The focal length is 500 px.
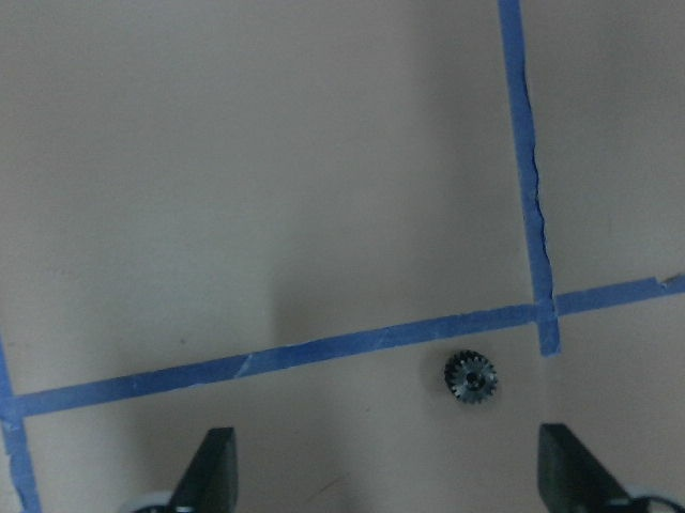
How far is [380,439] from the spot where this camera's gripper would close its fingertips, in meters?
0.07

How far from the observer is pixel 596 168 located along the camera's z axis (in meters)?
0.23

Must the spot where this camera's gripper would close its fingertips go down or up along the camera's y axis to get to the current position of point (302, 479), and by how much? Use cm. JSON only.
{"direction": "down", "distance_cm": 4.3}

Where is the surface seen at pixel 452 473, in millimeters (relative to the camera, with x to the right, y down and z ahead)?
(50, 101, 231)

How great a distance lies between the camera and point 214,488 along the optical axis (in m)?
0.12

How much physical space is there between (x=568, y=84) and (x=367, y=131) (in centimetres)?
9.3

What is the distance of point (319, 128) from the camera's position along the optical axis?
8.49 inches

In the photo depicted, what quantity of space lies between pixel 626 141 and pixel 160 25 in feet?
0.69

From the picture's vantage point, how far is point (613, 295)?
23.1cm

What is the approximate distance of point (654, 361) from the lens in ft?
0.77

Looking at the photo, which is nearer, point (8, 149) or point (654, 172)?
point (8, 149)

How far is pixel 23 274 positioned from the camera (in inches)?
8.31

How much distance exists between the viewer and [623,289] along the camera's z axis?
0.23 m

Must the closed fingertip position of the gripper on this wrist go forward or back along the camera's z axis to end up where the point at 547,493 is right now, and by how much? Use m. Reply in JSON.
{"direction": "back", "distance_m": 0.021}

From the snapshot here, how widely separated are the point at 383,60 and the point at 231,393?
0.530ft

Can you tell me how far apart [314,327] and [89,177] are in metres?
0.12

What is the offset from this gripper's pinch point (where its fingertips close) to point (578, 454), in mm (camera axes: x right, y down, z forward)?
(46, -8, -37)

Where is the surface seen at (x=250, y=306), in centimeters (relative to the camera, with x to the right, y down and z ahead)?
(-4.2, 2.1, 21.9)

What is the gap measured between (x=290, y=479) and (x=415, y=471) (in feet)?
0.19

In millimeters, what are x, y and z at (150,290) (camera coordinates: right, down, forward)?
(-85, 14, 215)

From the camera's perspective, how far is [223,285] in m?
0.22

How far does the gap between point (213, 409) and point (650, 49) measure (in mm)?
255

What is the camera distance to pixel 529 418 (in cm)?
23.2
